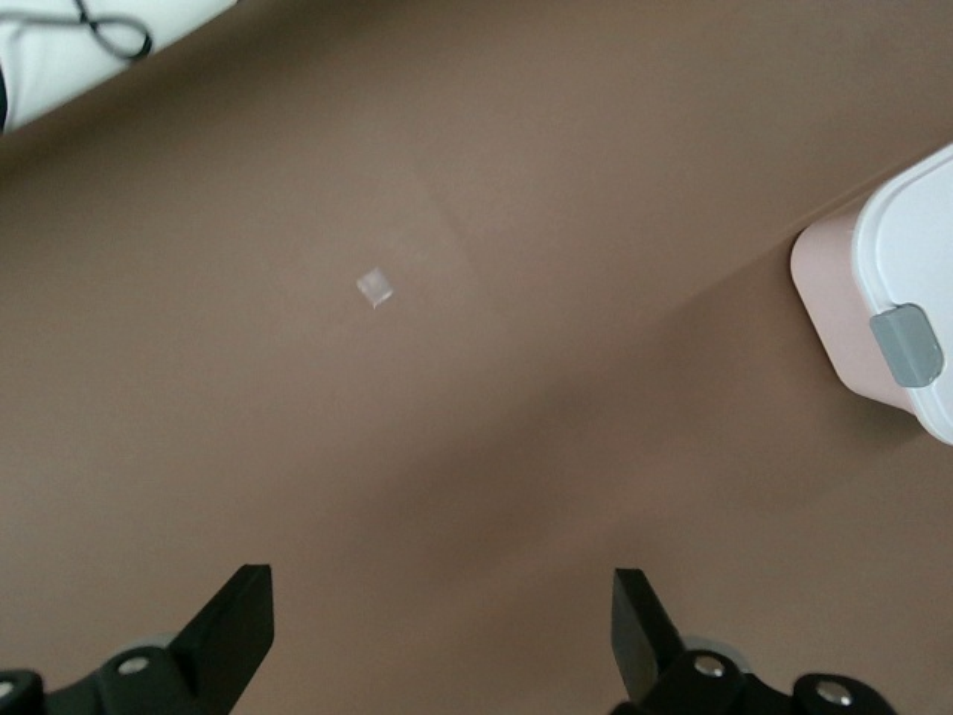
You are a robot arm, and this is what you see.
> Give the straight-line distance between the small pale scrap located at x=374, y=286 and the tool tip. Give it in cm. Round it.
42
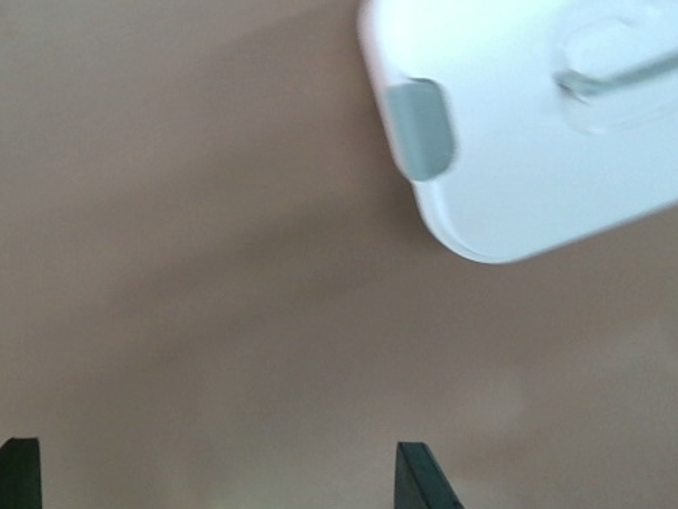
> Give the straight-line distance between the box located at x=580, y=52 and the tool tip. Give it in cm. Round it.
36
